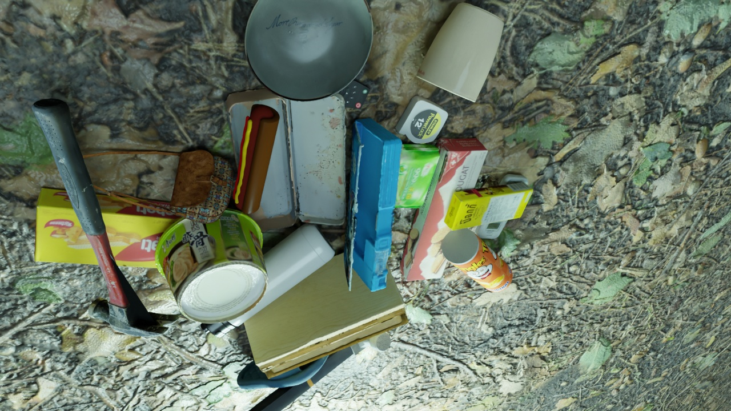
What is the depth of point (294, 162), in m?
0.682
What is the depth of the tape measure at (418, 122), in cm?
75.7
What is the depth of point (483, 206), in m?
0.841
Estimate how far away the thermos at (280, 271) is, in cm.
81.1
